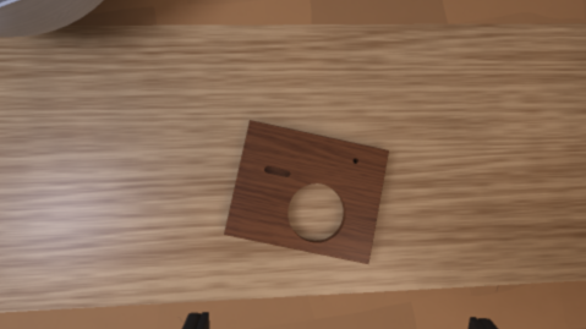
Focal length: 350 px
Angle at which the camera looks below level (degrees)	85
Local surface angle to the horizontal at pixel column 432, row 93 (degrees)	0
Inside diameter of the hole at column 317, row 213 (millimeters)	43
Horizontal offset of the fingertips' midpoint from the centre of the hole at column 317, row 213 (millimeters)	26
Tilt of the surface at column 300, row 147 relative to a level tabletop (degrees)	0
